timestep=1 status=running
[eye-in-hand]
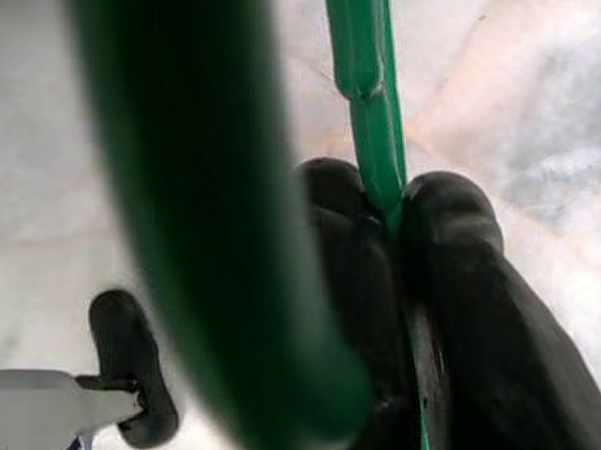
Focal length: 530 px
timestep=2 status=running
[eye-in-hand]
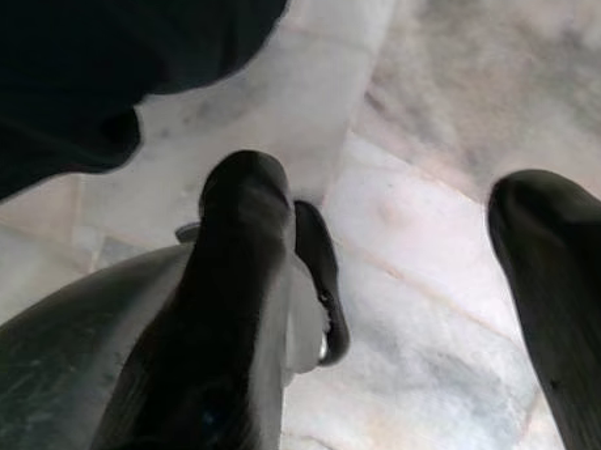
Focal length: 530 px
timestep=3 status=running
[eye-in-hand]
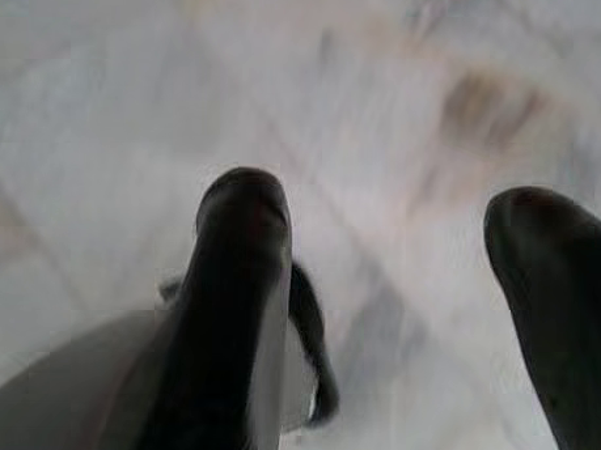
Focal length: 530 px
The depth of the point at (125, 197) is 66.7 cm.
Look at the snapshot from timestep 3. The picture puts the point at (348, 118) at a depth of 63.9 cm.
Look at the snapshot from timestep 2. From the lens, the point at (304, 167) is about 62.5 cm away.
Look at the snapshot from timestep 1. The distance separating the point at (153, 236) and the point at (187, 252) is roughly 0.6 cm.
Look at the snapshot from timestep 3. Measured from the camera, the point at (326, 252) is 63.7 cm away.
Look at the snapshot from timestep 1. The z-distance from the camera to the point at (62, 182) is 67.3 cm.
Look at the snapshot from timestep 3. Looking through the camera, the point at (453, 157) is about 62.2 cm away.
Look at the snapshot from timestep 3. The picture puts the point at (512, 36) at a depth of 61.7 cm.
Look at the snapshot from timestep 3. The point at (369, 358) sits 62.7 cm from the camera.
